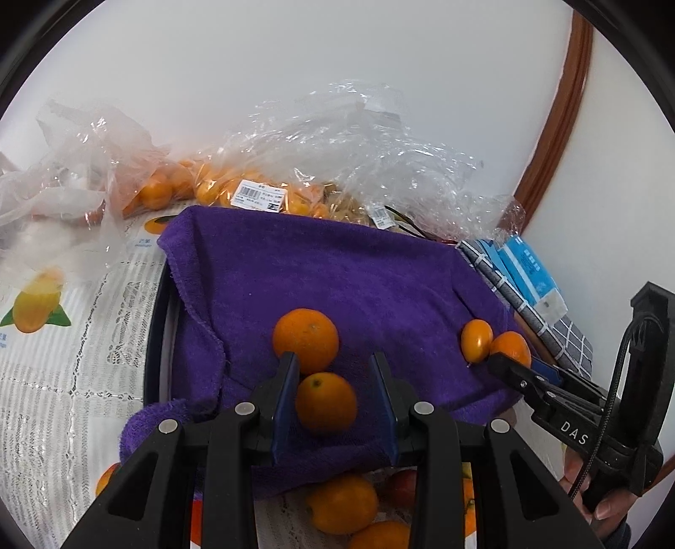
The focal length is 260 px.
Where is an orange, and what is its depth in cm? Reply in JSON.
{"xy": [306, 332], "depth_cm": 14.4}
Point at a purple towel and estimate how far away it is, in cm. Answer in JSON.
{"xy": [401, 296], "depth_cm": 25.4}
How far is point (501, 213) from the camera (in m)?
0.534
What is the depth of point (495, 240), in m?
0.450
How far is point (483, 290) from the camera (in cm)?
28.0
